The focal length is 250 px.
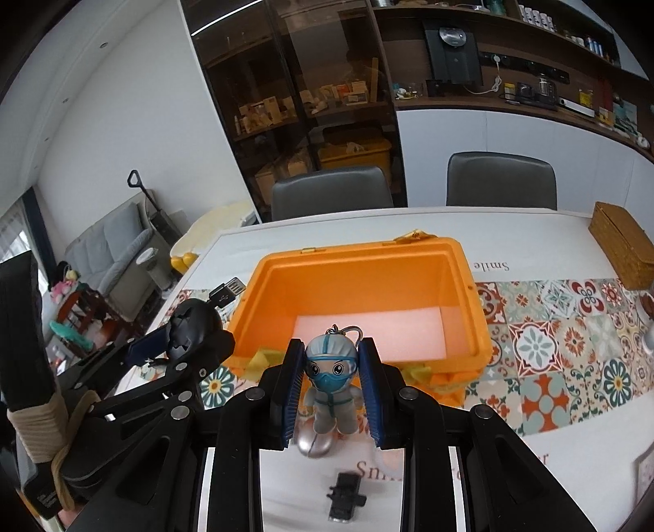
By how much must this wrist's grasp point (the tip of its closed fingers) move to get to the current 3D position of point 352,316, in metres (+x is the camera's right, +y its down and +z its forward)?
(0.036, 0.023, 0.302)

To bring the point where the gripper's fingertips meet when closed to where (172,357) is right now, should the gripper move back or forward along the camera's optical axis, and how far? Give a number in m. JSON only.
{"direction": "forward", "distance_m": 0.019}

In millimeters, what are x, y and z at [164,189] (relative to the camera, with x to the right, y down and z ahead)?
(-1425, -796, 1715)

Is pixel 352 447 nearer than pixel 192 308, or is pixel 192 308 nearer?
pixel 192 308

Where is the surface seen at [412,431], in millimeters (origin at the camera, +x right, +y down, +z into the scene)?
(24, 43, 61)

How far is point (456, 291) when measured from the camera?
27.2cm

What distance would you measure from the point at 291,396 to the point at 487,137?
3.888ft

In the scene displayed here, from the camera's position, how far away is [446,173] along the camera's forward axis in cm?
96.5

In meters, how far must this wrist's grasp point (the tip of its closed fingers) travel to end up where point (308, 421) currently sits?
0.234

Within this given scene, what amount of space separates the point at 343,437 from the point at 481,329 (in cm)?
23.0

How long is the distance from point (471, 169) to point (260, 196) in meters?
1.167

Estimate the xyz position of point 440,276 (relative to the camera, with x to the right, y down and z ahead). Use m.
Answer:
(0.162, -0.008, 0.348)

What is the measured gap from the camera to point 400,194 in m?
1.263

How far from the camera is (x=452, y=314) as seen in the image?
30.3cm

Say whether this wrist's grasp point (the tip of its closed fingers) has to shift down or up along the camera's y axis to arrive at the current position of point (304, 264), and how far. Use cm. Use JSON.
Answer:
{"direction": "up", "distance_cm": 6.3}

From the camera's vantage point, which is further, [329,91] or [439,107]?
[329,91]

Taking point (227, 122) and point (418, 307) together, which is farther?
point (227, 122)

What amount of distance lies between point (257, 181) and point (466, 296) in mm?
1372

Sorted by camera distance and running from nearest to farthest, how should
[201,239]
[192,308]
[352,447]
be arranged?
[192,308] → [352,447] → [201,239]

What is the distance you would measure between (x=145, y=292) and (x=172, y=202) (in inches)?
32.31

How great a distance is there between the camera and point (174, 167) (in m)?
1.566

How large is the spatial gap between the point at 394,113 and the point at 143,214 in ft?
7.006

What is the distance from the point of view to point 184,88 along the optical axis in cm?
111.7

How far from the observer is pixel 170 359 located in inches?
5.89

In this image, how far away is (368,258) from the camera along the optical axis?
350mm

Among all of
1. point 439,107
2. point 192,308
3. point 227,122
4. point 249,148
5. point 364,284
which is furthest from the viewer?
point 249,148

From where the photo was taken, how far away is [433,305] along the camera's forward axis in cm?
39.5
